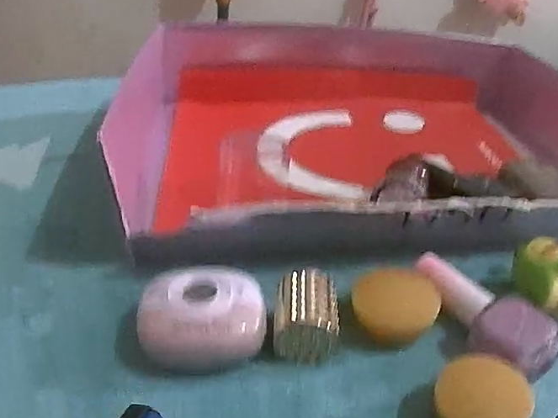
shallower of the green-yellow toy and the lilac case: lilac case
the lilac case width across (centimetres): 5.0
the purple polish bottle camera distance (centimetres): 20.9
